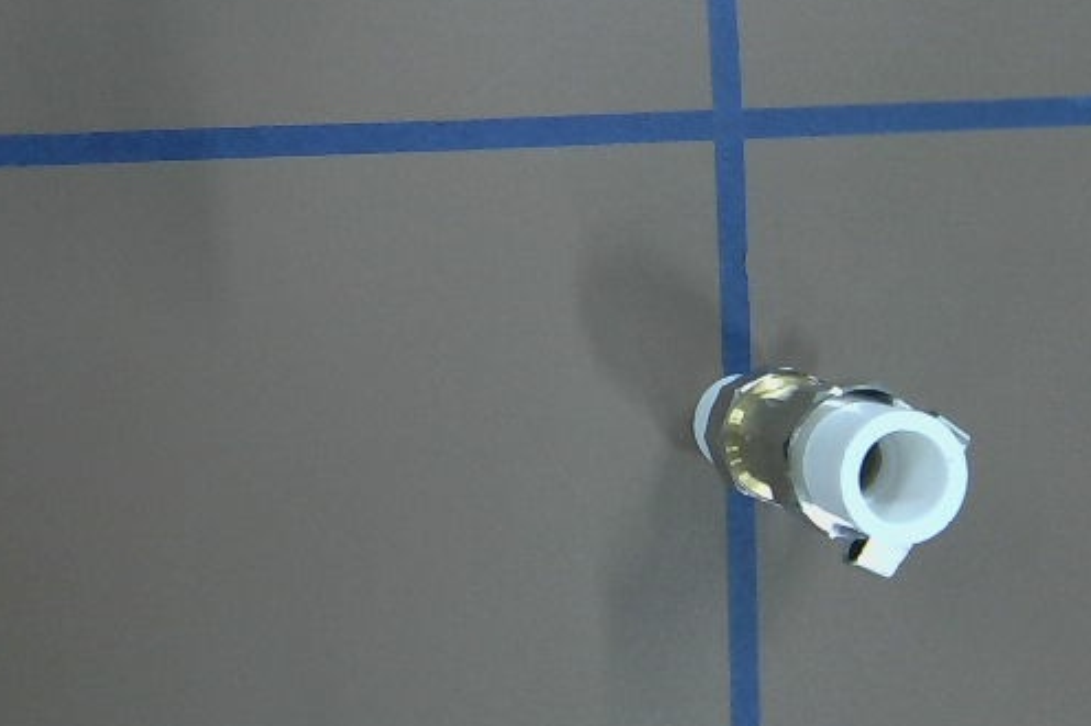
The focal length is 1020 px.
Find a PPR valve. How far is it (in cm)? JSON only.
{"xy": [858, 460], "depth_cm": 25.1}
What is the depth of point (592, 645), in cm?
34.4
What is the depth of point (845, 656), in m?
0.35
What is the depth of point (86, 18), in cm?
32.6
